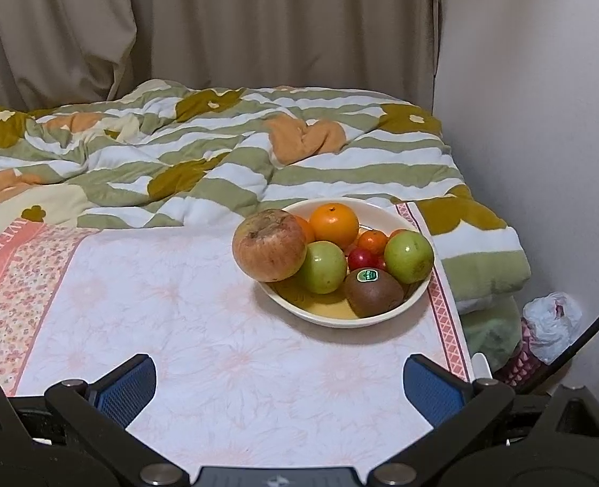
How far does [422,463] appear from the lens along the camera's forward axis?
60 millimetres

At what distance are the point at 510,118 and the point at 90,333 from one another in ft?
3.434

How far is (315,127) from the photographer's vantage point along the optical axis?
3.469 feet

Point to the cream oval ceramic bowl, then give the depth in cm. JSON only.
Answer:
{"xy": [418, 296], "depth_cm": 38.9}

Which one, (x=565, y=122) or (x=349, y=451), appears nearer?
(x=349, y=451)

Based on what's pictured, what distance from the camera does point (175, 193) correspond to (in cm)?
84.0

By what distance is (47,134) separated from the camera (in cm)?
102.0

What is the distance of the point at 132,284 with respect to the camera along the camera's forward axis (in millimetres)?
444

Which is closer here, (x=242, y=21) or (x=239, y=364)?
(x=239, y=364)

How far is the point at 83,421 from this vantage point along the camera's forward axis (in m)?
0.067

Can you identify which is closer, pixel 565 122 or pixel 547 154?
pixel 565 122

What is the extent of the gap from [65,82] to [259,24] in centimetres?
77.6

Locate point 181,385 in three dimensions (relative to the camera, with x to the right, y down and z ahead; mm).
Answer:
(-110, 133, 350)

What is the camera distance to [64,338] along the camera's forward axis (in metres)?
0.382

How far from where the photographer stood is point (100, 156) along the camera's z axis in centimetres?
99.9

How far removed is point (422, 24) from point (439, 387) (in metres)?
1.476

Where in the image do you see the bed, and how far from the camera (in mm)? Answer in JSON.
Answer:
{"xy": [191, 160], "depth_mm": 1000}

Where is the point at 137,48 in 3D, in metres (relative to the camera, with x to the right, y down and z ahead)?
(-0.604, -0.752, 1.305)

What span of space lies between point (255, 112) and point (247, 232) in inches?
35.60
